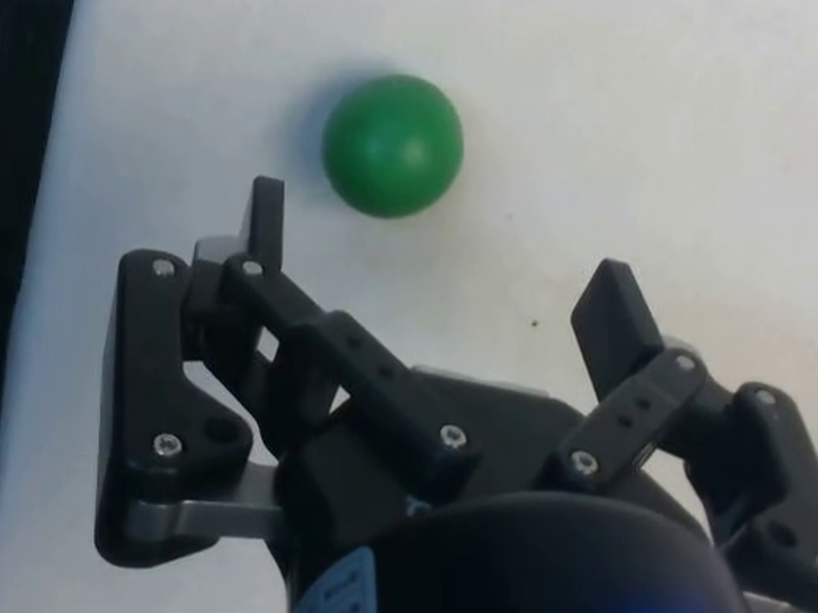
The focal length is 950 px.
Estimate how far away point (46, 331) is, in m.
0.38
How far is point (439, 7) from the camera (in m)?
0.30
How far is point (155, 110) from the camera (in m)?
0.32
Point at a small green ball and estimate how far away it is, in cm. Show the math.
Position in the image: (395, 134)
Opposite edges: (329, 178), (457, 115)
Apparent size = sqrt((457 - 329)^2 + (178 - 115)^2) = 143 px
Actual size ≈ 4.4 cm
Depth = focal length * actual size / apparent size = 950 * 4.4 / 143 = 29.2 cm
